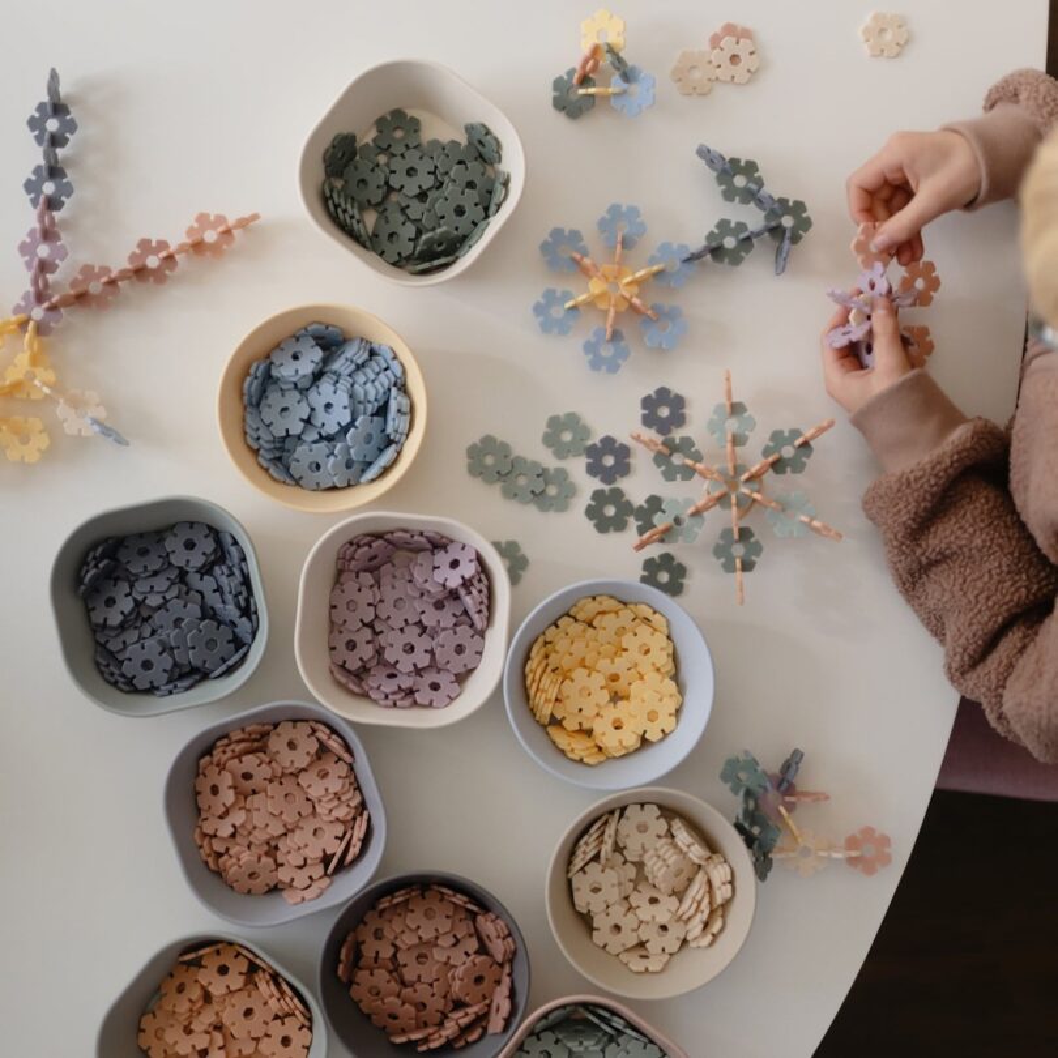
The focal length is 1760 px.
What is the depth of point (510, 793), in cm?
104.8
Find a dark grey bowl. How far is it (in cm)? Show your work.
Pixel: (269, 900)
Edge pixels: (167, 817), (384, 832)
Span in the image = √((384 − 167)² + (832 − 817)²) = 218 px
Actual span ≈ 12.6 cm
Depth = focal length × actual span ÷ span in the image = 1760 × 12.6 ÷ 218 = 101.7 cm
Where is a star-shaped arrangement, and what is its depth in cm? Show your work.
Pixel: (724, 481)
Edge pixels: (635, 431), (839, 538)
Span in the image = √((839 − 635)² + (538 − 431)²) = 230 px
Actual span ≈ 13.8 cm
Depth = focal length × actual span ÷ span in the image = 1760 × 13.8 ÷ 230 = 105.6 cm
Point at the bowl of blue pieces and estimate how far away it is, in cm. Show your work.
Pixel: (158, 606)
Edge pixels: (101, 703), (218, 507)
Span in the image = √((218 − 101)² + (703 − 507)²) = 228 px
Actual span ≈ 13.4 cm
Depth = focal length × actual span ÷ span in the image = 1760 × 13.4 ÷ 228 = 103.4 cm
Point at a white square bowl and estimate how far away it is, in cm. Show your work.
Pixel: (429, 101)
Edge pixels: (303, 200), (491, 103)
Span in the image = √((491 − 303)² + (200 − 103)²) = 212 px
Actual span ≈ 12.5 cm
Depth = focal length × actual span ÷ span in the image = 1760 × 12.5 ÷ 212 = 103.8 cm
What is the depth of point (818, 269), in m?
1.066
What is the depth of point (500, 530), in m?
1.058
